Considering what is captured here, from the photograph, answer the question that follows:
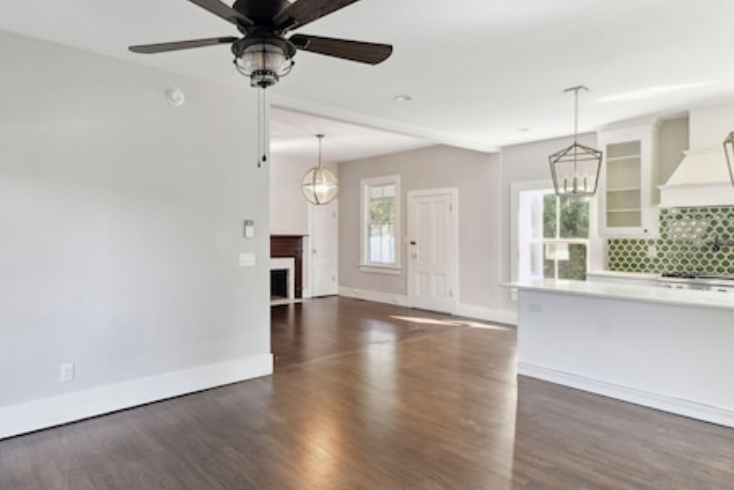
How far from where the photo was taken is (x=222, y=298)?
3.96 m

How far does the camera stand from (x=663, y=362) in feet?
13.0

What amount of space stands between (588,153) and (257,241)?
3325mm

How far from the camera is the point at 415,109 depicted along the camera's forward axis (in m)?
5.10

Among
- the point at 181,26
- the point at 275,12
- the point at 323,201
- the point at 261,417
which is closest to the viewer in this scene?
the point at 275,12

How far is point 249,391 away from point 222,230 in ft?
4.68

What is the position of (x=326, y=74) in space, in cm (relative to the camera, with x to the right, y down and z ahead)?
(-37, -145, 382)

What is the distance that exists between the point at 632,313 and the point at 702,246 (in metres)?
2.24

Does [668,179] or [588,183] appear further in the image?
[668,179]

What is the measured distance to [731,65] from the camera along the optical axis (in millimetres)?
4002

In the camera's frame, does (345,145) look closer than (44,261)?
No

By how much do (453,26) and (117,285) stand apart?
302cm

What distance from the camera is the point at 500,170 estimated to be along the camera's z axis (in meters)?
7.26

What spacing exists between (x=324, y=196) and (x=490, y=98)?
3.26 m

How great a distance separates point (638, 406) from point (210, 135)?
13.7 ft

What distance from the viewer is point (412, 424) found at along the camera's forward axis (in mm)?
3389

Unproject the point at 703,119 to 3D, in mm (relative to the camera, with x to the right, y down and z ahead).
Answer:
(3453, -1317, 5270)

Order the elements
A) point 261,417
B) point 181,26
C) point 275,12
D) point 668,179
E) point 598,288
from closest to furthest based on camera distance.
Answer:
1. point 275,12
2. point 181,26
3. point 261,417
4. point 598,288
5. point 668,179

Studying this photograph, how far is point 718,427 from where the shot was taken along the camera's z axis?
3.65m

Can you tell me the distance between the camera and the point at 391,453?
2923 millimetres

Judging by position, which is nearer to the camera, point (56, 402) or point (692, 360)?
point (56, 402)

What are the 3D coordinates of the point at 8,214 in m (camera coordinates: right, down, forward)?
(-2.41, -0.21, 2.76)

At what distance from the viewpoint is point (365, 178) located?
9.17m
